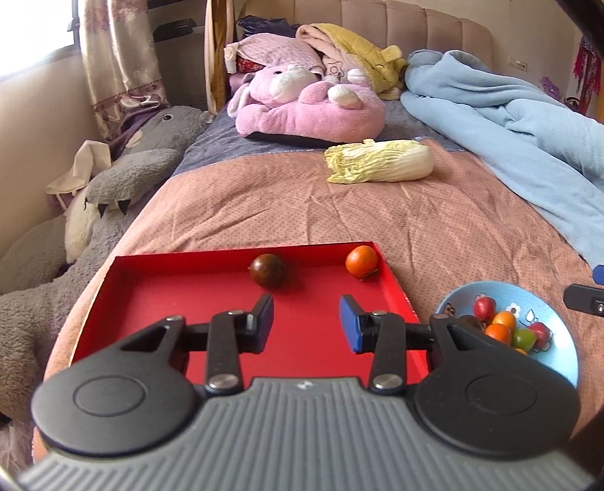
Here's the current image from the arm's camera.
### Would the red tray near (141, 290) sit on the left once the photo is rotated through 180 degrees?
no

### If x were measured rightward from the left edge, which of the green fruit near (523, 338) and the image centre would have the higher x, the centre or the object?
the object

### Suppose the frame were flipped horizontally; would the green fruit near (523, 338) then be leftward of the dark brown-red fruit near (267, 270)?
yes

